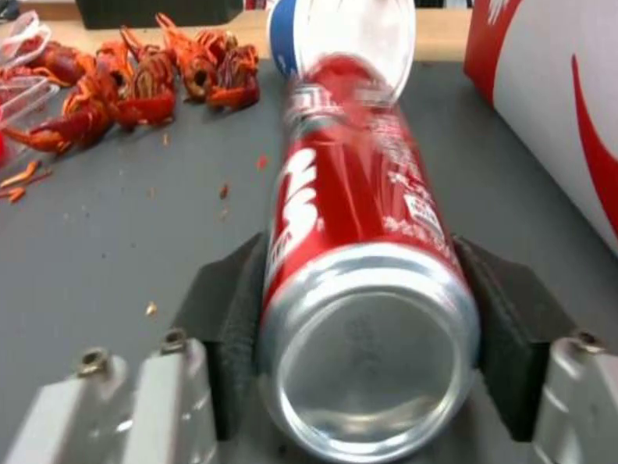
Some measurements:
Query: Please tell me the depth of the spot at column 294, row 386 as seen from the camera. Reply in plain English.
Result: The depth of the spot at column 294, row 386 is 9.6 cm.
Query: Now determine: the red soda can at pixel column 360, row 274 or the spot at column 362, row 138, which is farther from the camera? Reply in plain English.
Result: Comparing how far the red soda can at pixel column 360, row 274 and the spot at column 362, row 138 are from the camera, the farther is the spot at column 362, row 138.
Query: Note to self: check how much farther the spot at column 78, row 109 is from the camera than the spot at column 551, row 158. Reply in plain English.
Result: The additional distance from the camera to the spot at column 78, row 109, beyond the spot at column 551, row 158, is 9.2 cm.
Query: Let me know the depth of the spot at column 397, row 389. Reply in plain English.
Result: The spot at column 397, row 389 has a depth from the camera of 9.7 cm.
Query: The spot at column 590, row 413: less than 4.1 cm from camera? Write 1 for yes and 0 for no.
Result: 0
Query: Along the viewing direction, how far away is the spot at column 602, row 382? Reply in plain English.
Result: The camera sees the spot at column 602, row 382 at a depth of 6.6 cm.
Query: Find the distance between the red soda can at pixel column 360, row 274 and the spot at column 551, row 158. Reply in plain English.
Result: The distance separating the red soda can at pixel column 360, row 274 and the spot at column 551, row 158 is roughly 15.0 cm.
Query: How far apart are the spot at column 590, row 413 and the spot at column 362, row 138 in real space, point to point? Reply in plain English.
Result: distance from the spot at column 590, row 413 to the spot at column 362, row 138 is roughly 8.5 cm
